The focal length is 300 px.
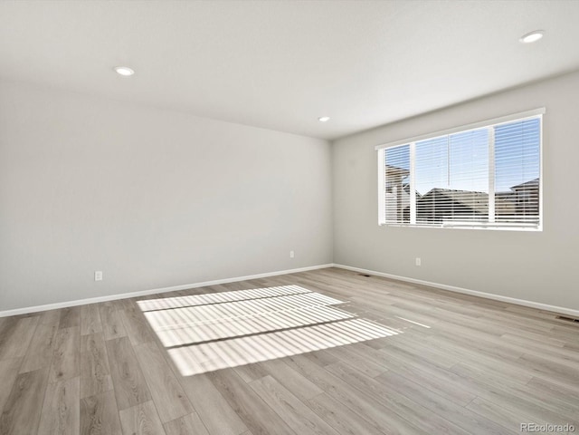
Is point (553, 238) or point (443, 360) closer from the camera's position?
point (443, 360)

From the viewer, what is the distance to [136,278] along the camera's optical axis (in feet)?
13.0

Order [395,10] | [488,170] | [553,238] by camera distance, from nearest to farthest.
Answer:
[395,10] < [553,238] < [488,170]

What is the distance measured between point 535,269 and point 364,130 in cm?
324

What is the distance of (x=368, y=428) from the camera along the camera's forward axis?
152cm

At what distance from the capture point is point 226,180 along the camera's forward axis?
4.75m

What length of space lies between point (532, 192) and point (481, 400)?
9.18ft

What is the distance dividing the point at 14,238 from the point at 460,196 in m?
5.56

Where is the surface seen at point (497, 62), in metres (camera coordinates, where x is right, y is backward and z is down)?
(2.02, -2.88, -1.51)

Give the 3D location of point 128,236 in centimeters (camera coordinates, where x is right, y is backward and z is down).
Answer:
(-214, -391, 25)

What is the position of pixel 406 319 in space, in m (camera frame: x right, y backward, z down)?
(1.22, -3.08, 1.06)

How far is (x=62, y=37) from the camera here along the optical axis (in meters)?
2.47

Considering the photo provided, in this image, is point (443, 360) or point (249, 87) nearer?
point (443, 360)

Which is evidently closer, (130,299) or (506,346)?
(506,346)

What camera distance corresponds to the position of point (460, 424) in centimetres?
154

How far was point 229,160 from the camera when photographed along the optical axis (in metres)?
4.79

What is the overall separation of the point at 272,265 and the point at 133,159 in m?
2.76

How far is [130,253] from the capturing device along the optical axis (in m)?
3.93

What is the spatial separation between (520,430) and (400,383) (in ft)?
2.03

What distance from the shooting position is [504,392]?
1.81 m

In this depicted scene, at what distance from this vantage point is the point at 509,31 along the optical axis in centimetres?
239

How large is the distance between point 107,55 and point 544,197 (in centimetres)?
477

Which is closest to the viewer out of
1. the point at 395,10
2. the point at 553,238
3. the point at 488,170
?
the point at 395,10
